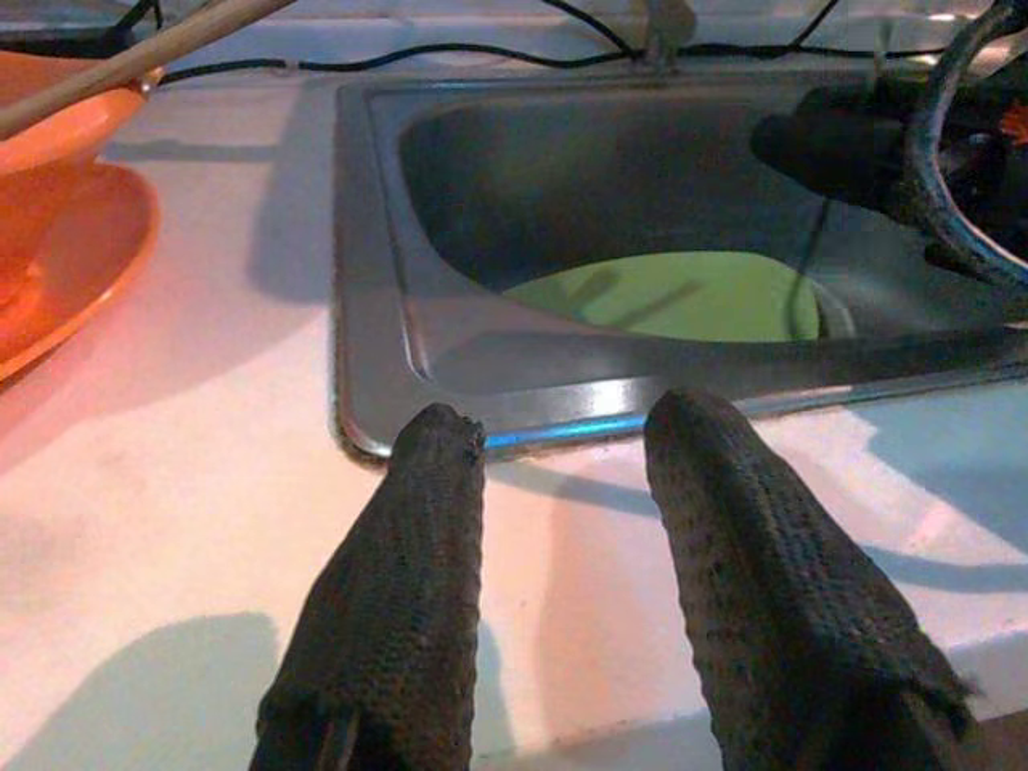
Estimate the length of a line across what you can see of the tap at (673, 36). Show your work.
Physical size ≈ 3.3 cm
Endpoints: (646, 36), (691, 36)
Size in the image = 691 − 646 = 45 px
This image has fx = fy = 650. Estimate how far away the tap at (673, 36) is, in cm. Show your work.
Distance = focal length × physical size / size in the image = 650 × 3.3 / 45 = 47.7 cm
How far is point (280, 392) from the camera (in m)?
0.183
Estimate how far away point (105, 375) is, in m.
0.187
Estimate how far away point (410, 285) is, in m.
0.231
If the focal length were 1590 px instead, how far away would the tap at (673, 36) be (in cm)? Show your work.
Distance = focal length × physical size / size in the image = 1590 × 3.3 / 45 = 116.6 cm
